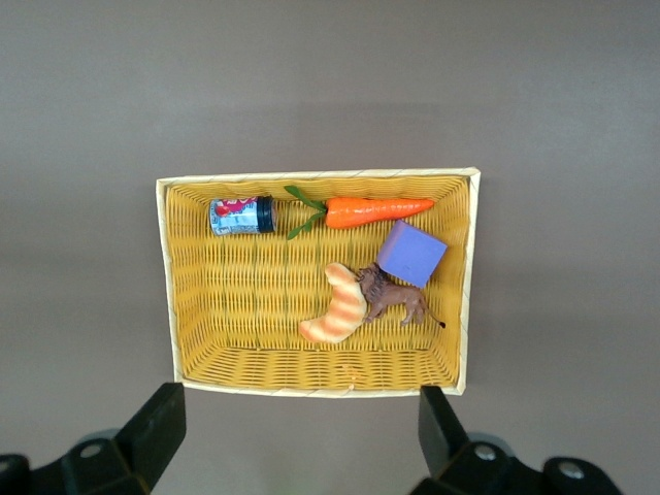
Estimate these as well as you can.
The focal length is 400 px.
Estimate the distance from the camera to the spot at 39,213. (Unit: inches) Approx. 22.3 in.
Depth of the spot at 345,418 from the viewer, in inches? Approx. 23.5 in.
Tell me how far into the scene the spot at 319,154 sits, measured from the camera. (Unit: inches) Approx. 21.0 in.
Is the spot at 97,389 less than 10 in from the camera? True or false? False.
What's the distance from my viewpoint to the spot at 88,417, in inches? Approx. 24.4 in.
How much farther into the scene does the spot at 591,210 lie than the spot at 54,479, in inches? Approx. 16.9 in.
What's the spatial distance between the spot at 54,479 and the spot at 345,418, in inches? Approx. 21.3 in.
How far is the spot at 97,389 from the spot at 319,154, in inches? Approx. 19.4 in.
